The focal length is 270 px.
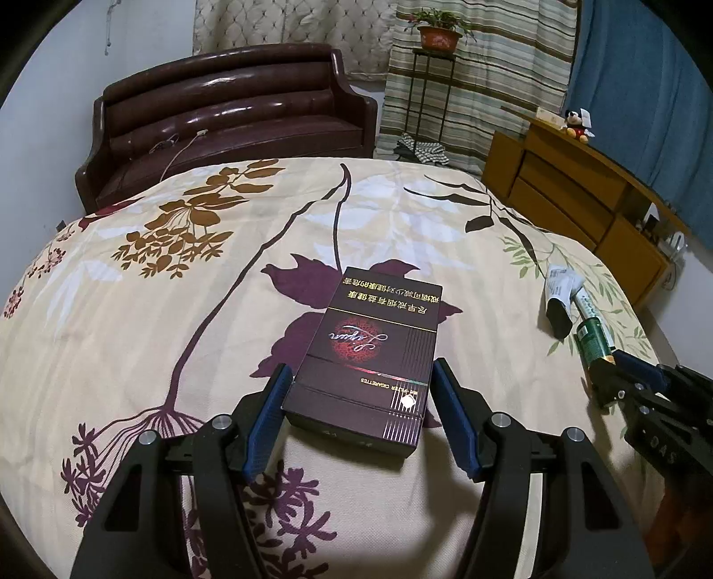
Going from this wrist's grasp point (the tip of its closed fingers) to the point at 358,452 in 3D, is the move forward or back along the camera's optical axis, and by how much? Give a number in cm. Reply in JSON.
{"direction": "back", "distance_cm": 2.0}

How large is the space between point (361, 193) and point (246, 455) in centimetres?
28.9

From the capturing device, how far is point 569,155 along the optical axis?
2.983 feet

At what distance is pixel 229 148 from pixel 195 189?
117.7cm

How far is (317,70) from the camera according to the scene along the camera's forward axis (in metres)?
1.48

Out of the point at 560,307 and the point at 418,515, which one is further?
the point at 560,307

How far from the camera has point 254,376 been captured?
130 mm

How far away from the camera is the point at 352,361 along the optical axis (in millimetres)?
112

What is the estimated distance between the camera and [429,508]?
0.09 m

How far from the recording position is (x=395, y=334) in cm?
12.1

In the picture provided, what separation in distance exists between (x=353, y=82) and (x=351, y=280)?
2376 millimetres

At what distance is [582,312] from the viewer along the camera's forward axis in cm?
18.1

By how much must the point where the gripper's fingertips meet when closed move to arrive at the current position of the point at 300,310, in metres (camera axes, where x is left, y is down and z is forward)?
(0.036, -0.028, 0.032)

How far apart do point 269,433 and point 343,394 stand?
32 millimetres

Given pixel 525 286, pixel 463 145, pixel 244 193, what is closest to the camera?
pixel 525 286

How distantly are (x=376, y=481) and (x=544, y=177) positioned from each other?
5.339ft

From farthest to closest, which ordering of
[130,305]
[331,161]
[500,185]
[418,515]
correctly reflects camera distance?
[500,185] > [331,161] > [130,305] > [418,515]

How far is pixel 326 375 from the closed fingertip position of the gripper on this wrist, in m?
0.03

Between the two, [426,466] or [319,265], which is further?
[319,265]

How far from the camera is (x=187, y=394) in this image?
0.379ft

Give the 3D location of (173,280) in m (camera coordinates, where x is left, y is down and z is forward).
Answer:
(0.140, -0.014, 0.169)

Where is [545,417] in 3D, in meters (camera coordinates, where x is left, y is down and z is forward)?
(-0.110, 0.070, 0.125)

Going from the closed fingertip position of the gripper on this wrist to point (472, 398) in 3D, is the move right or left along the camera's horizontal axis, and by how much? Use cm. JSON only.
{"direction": "right", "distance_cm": 4.0}

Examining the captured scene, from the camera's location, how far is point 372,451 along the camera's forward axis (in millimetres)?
111

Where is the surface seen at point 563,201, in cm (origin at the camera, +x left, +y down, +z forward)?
(-105.3, -51.1, 105.9)

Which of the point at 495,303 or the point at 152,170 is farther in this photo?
the point at 152,170

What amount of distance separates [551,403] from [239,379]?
0.18 m
